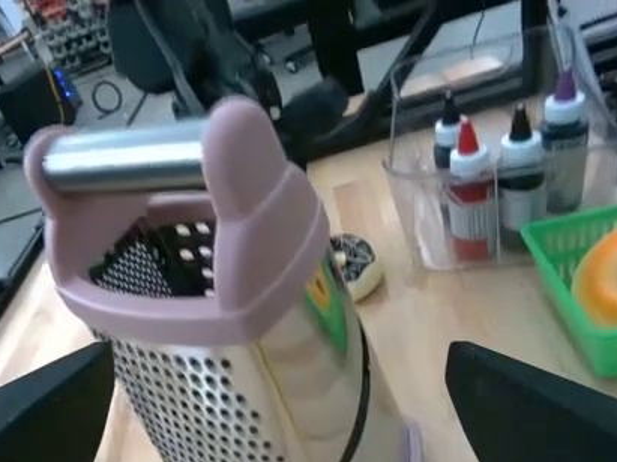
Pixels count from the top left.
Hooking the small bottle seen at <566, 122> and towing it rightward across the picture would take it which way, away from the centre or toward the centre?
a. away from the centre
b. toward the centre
a.
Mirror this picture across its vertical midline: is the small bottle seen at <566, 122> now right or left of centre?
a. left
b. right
a.
